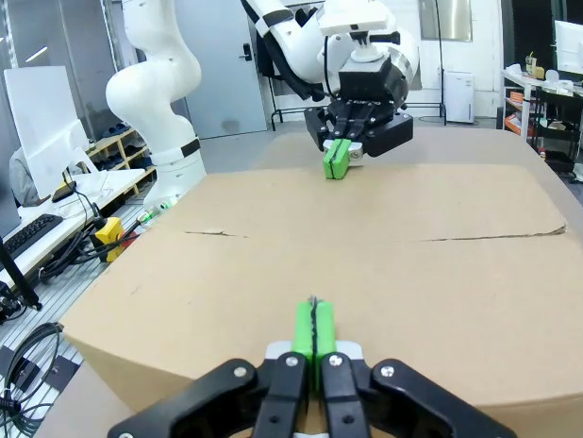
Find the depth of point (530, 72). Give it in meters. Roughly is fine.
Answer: Roughly 2.26m.
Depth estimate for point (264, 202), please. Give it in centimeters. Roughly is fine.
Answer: Around 29cm.
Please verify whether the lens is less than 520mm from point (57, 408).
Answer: yes
